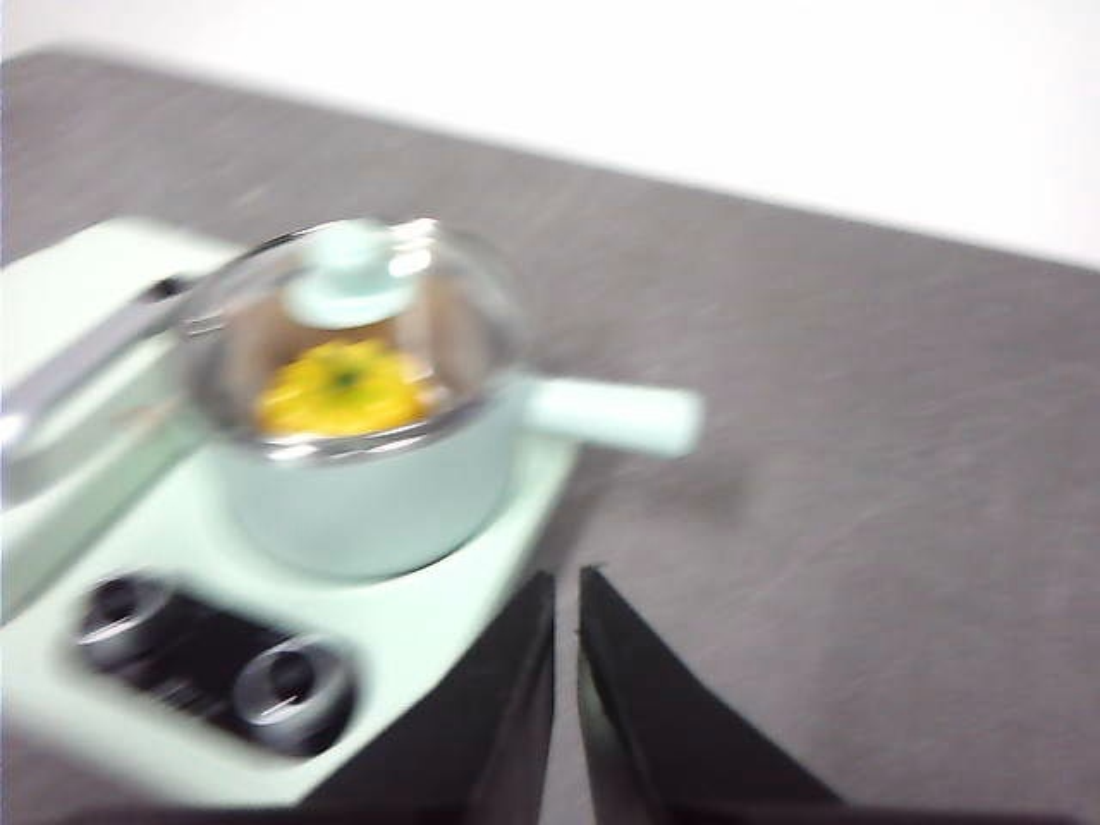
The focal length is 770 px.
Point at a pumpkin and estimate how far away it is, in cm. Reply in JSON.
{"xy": [346, 389], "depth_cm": 37.3}
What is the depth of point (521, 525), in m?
0.384
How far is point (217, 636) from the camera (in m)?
0.330
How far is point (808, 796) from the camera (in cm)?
6.7
